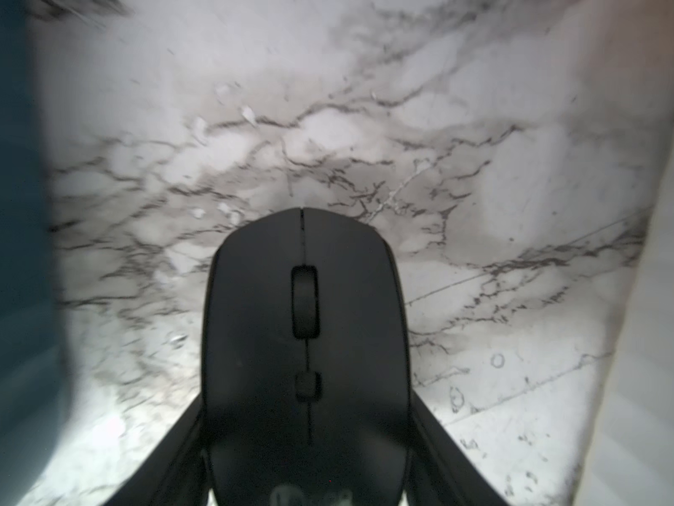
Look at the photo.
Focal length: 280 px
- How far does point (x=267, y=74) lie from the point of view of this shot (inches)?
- 4.0 in.
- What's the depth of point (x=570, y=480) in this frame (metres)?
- 0.130 m.
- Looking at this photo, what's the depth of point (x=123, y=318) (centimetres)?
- 10.2 cm.
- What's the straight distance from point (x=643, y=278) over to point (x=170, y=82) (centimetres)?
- 19.5 cm.
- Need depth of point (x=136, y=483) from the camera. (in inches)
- 2.2 in.
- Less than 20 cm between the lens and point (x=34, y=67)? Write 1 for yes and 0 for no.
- 1
